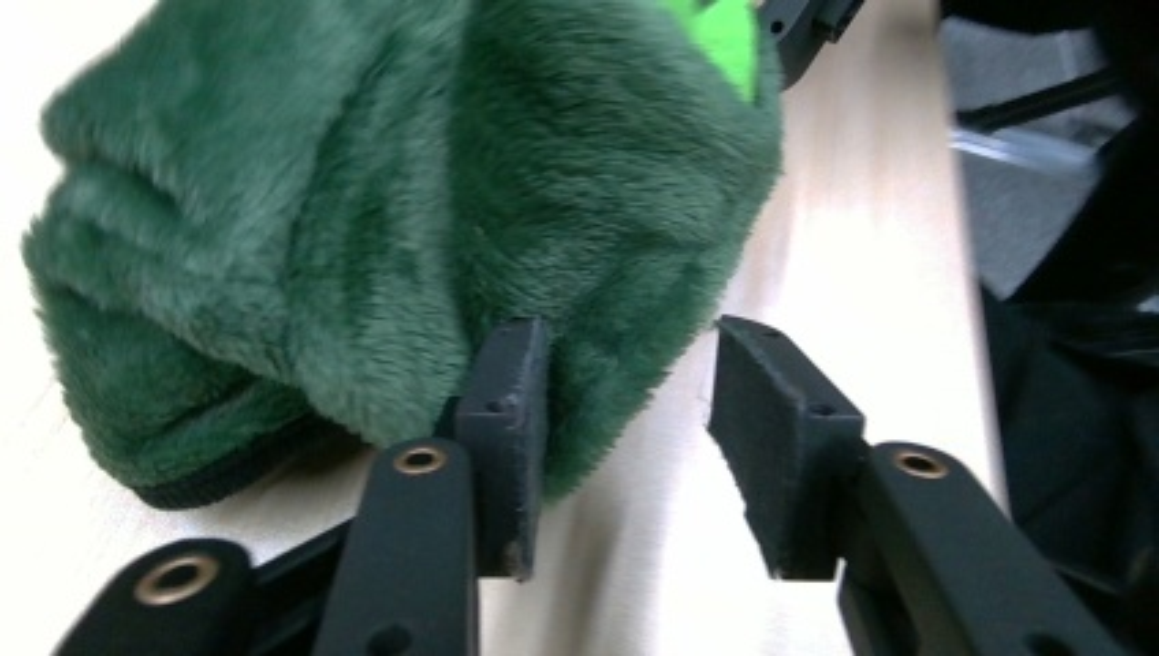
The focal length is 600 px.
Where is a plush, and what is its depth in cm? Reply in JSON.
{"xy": [414, 179], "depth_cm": 10.8}
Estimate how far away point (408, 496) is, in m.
0.061
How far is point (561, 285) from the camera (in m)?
0.095
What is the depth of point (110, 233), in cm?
10.8
